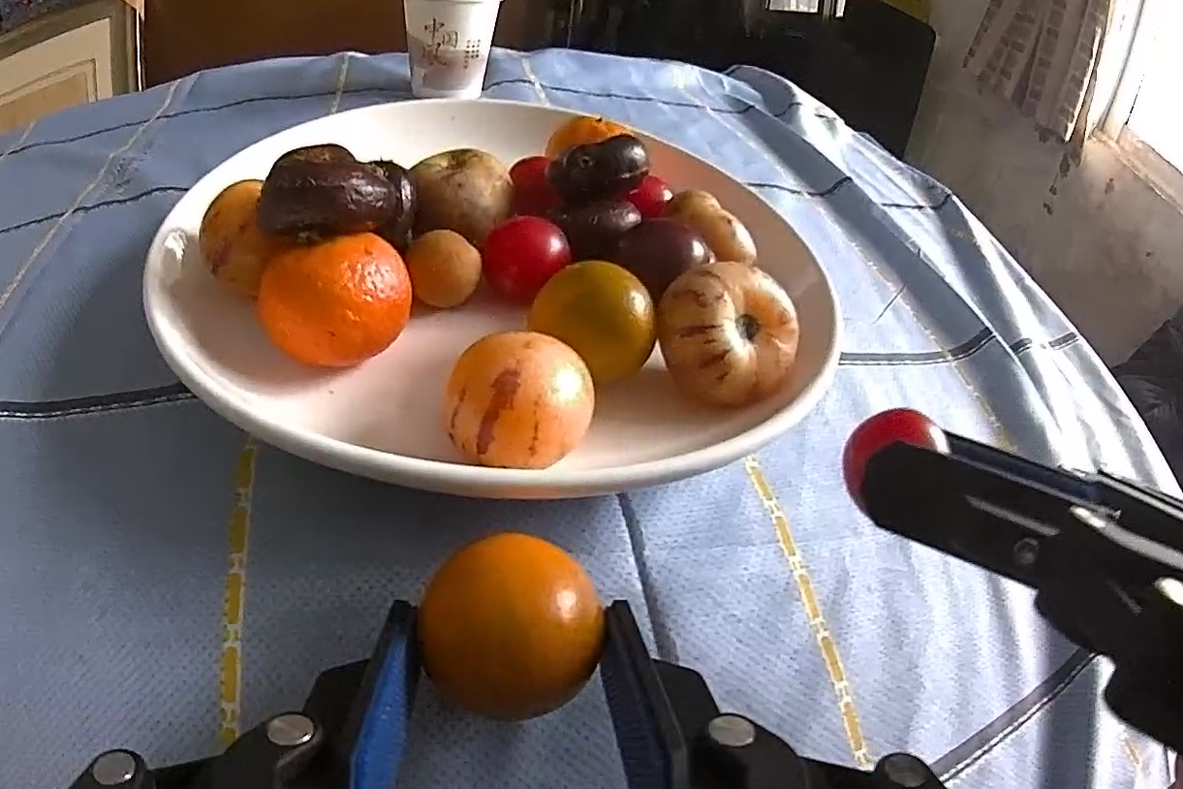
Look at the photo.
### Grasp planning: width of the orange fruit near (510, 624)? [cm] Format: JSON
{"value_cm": 3.7}

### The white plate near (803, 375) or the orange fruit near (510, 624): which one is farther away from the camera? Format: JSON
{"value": "white plate"}

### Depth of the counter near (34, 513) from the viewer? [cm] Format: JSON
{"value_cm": 14.7}

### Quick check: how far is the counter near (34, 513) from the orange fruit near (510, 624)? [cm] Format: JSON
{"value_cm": 15.9}

